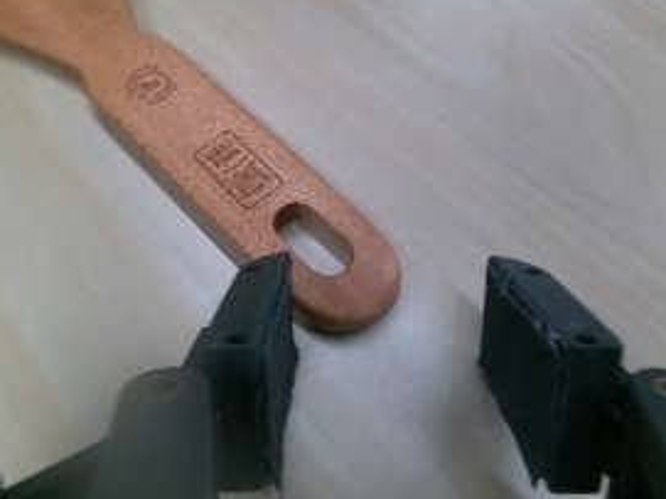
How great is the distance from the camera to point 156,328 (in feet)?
0.374

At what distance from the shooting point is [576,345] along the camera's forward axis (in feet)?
0.220

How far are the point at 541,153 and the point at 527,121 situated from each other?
0.010 metres

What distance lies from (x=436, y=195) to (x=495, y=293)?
4.5cm

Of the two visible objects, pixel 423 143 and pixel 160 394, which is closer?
pixel 160 394

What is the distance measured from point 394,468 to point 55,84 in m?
0.129

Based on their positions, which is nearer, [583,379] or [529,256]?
[583,379]

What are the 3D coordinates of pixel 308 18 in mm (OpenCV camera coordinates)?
(-7, -66, 155)

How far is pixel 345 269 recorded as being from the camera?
0.119 m

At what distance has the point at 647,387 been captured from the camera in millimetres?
65

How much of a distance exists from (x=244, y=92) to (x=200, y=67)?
0.050 feet

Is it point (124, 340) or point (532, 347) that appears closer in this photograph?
point (532, 347)

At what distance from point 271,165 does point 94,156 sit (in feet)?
0.148

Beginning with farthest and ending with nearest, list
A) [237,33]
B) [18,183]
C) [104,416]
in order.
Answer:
1. [237,33]
2. [18,183]
3. [104,416]

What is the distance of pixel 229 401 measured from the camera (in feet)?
0.227

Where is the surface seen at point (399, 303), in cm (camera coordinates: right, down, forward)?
(1.4, 1.2, 11.6)

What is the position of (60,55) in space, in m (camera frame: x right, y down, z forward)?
(-0.073, -0.052, 0.145)

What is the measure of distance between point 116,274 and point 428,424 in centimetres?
7.5

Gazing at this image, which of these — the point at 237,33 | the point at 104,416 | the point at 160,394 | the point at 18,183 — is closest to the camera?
the point at 160,394

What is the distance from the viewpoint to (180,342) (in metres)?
0.112

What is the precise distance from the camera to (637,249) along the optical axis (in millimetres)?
121

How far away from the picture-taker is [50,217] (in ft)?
0.414

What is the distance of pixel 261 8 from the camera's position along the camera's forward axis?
0.157 metres
